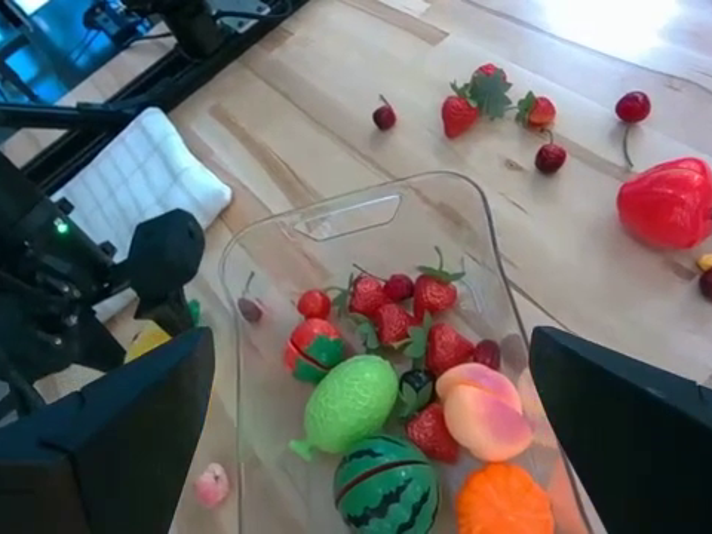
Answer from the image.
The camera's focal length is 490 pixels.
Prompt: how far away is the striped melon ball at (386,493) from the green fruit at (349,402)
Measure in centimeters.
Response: About 6.1 centimeters

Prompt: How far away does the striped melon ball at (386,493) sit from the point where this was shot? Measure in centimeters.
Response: About 25.5 centimeters

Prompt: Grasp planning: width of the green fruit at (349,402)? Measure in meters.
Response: About 0.050 meters

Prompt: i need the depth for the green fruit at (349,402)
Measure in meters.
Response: About 0.301 meters

